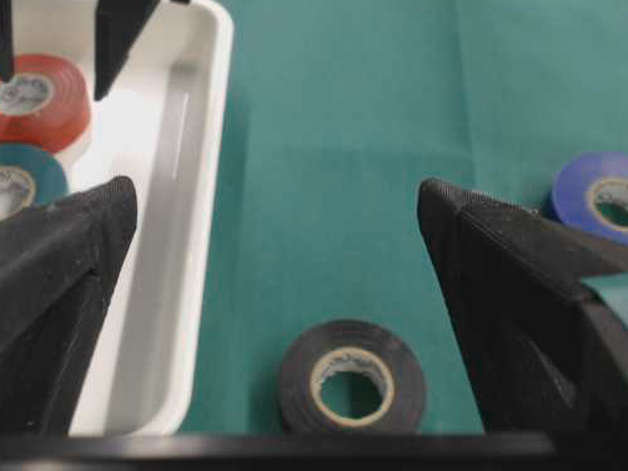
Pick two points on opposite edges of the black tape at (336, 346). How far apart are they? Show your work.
Physical span ≈ 6.6 cm
Opposite edges: (279, 376), (423, 376)
Apparent span = 423 - 279 = 144 px
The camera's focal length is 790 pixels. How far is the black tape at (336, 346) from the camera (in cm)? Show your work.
Depth = focal length * physical span / apparent span = 790 * 6.6 / 144 = 36.2 cm
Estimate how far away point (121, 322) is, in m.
0.40
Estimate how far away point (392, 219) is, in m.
0.44
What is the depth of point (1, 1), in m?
0.37
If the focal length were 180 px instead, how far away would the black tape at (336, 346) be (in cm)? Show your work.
Depth = focal length * physical span / apparent span = 180 * 6.6 / 144 = 8.2 cm
